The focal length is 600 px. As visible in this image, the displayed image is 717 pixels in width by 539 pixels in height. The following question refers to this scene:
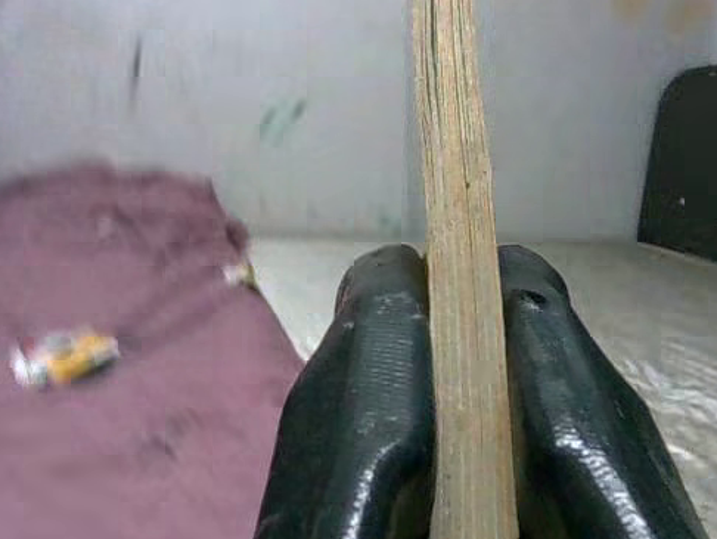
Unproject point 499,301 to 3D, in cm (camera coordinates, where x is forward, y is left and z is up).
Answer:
(7.3, -1.7, -0.4)

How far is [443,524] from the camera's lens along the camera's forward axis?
0.065 meters

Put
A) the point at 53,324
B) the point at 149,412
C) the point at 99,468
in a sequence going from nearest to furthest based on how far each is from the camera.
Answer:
1. the point at 99,468
2. the point at 149,412
3. the point at 53,324

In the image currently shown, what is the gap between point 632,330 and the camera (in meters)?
0.883

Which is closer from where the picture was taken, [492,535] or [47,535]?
[492,535]

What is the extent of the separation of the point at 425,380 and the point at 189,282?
0.819 meters

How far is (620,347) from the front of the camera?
803mm

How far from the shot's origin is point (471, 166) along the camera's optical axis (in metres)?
0.082

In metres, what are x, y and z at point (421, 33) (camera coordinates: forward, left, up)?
(0.093, -0.010, 0.038)

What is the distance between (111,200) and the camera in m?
1.103

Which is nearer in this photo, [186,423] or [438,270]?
[438,270]

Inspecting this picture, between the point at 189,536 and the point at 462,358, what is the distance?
13.90 inches

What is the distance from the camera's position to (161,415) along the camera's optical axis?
511 millimetres

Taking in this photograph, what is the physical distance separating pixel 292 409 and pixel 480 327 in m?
0.024

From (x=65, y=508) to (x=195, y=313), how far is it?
361 millimetres

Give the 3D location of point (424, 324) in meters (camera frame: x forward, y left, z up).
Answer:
(0.071, -0.008, -0.006)

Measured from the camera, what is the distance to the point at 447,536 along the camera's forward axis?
0.211ft

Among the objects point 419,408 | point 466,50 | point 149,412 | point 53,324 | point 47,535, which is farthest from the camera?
point 53,324

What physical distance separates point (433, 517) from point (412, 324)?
0.021 metres

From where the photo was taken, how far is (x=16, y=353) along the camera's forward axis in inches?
24.00

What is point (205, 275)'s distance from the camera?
2.911ft

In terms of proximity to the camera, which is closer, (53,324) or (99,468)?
(99,468)
